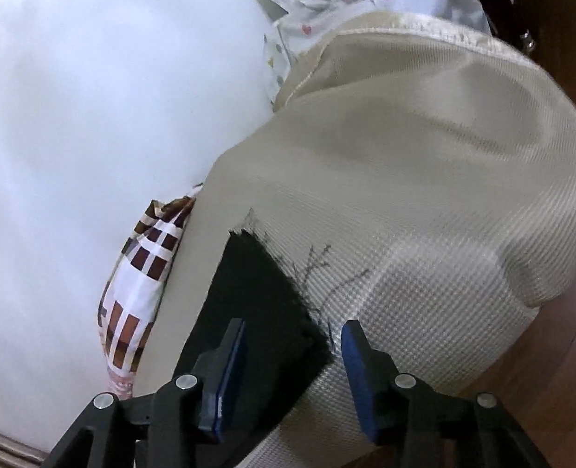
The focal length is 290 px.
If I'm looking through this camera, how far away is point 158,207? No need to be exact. 0.69 meters.
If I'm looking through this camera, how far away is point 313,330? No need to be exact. 0.16 meters.
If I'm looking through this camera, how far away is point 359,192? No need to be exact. 0.21 meters.
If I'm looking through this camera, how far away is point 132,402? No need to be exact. 0.07 meters.
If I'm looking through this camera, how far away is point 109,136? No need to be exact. 0.61 meters.
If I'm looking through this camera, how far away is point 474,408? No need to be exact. 0.06 meters.
